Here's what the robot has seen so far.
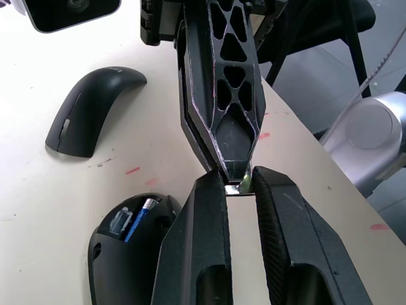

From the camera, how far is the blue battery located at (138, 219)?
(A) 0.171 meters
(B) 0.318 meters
A

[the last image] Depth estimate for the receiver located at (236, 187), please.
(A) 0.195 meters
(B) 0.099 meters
B

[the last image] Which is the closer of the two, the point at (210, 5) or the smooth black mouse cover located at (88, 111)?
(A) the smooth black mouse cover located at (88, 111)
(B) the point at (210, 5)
B

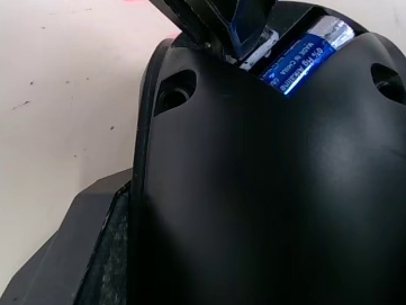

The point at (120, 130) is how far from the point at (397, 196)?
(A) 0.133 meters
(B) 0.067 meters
B

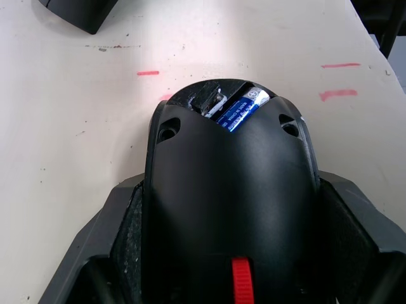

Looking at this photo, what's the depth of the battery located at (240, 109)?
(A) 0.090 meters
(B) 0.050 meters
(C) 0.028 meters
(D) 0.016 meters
A

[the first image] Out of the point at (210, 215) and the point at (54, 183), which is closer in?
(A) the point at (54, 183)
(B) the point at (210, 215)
B

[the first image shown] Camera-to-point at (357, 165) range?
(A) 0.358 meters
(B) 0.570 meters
A

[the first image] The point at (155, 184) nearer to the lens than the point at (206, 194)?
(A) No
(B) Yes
A

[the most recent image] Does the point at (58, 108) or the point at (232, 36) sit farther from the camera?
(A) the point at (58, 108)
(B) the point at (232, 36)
B

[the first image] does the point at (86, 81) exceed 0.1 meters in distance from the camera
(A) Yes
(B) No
A

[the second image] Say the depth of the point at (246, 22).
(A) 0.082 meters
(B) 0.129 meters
A

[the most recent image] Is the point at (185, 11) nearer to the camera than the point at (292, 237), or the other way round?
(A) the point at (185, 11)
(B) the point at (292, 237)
B

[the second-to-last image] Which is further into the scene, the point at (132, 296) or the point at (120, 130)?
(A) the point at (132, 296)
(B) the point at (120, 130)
B

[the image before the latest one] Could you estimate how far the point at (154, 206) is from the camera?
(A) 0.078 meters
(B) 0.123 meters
A

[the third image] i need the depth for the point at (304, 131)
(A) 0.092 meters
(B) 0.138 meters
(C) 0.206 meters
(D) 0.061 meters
A

